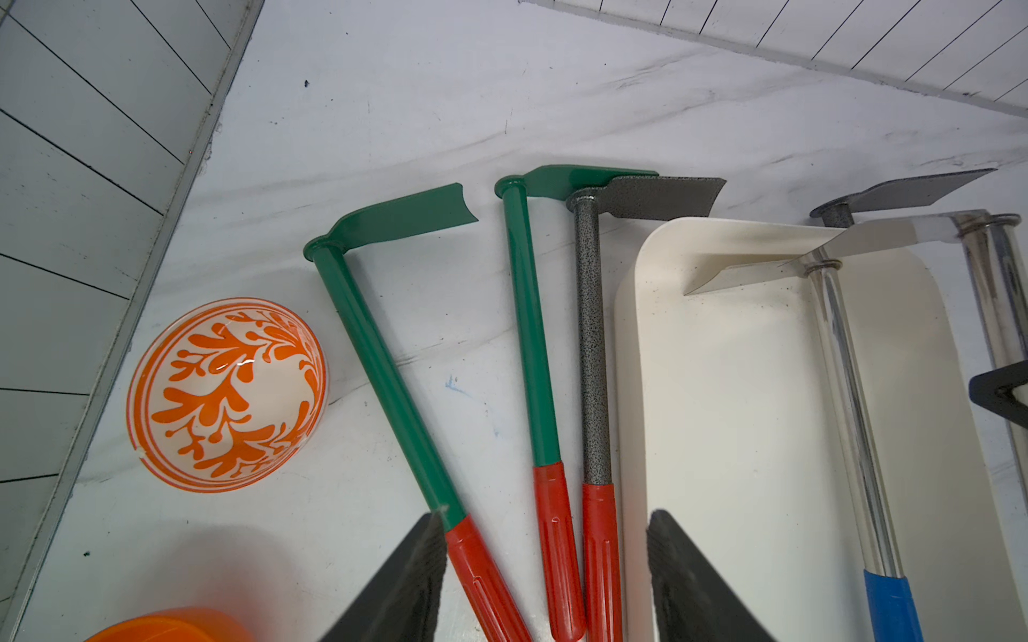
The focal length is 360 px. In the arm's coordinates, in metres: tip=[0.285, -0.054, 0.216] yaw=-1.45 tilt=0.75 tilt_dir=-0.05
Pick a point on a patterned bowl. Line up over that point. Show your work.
Patterned bowl: at (228, 394)
Spot straight below the gripper: (491, 461)
Error right in the image ≈ -0.191 m
Error up in the image ≈ 0.047 m
Image right, in the arm's axes = (cos(yaw), sin(yaw)) = (cos(-1.45), sin(-1.45)) = (0.121, -0.993)
Image up, in the arm's axes = (-sin(yaw), cos(yaw)) = (0.993, 0.121)
Move = error right × image right + error up × image up = -0.191 × (0.121, -0.993) + 0.047 × (0.993, 0.121) = (0.024, 0.195) m
Goal = tip + move = (0.285, -0.054) + (0.024, 0.195) = (0.309, 0.141) m
Distance to move = √(0.024² + 0.195²) = 0.196 m
Lined up before the move (within 0.02 m)? 0.196 ≥ 0.02, so no
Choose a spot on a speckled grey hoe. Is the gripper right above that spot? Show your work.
Speckled grey hoe: at (594, 345)
Spot straight below the gripper: (491, 461)
Error right in the image ≈ 0.081 m
Error up in the image ≈ 0.085 m
Image right, in the arm's axes = (cos(yaw), sin(yaw)) = (cos(-1.45), sin(-1.45)) = (0.121, -0.993)
Image up, in the arm's axes = (-sin(yaw), cos(yaw)) = (0.993, 0.121)
Move = error right × image right + error up × image up = 0.081 × (0.121, -0.993) + 0.085 × (0.993, 0.121) = (0.094, -0.070) m
Goal = tip + move = (0.285, -0.054) + (0.094, -0.070) = (0.379, -0.124) m
Distance to move = √(0.094² + (-0.070)²) = 0.117 m
Lined up (within 0.02 m)? 0.117 ≥ 0.02, so no
